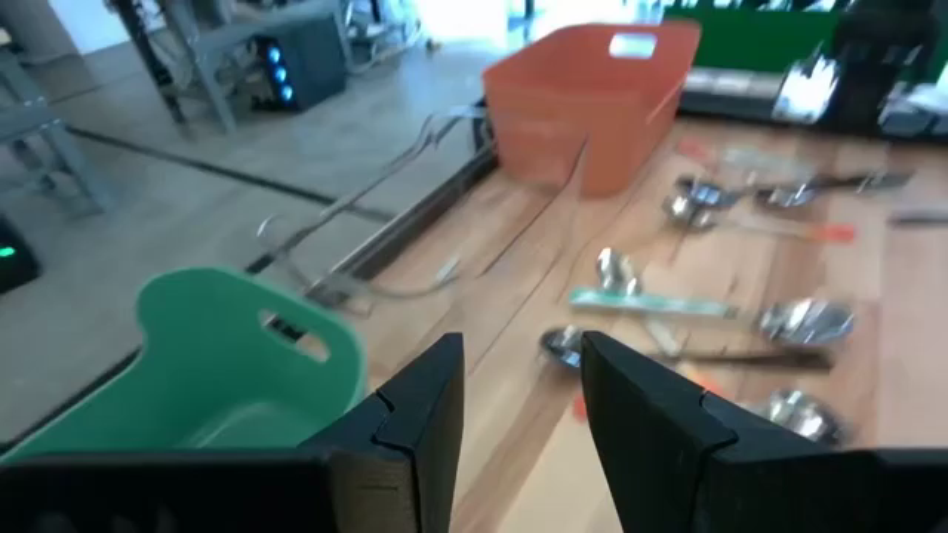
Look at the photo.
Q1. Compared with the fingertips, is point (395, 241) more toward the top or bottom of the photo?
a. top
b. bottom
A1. a. top

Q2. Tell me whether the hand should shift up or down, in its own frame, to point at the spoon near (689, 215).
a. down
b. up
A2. a. down

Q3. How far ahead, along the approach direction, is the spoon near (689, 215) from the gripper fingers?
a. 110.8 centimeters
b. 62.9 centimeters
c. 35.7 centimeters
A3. c. 35.7 centimeters

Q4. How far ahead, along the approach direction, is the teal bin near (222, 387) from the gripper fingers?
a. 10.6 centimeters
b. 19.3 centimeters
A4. b. 19.3 centimeters

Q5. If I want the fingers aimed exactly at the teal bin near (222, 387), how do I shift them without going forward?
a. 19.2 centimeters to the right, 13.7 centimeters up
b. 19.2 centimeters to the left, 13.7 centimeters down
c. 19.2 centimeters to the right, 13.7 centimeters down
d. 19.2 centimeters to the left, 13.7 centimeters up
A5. b. 19.2 centimeters to the left, 13.7 centimeters down

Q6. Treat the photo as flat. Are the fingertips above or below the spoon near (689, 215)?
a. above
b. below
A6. b. below

